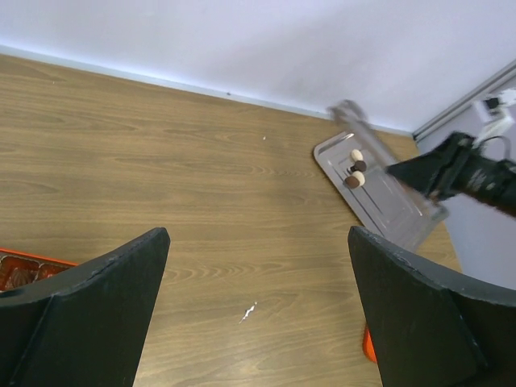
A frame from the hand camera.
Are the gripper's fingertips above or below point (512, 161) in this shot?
below
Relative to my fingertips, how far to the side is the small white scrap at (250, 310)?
0.016 m to the left
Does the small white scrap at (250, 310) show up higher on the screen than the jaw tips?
no
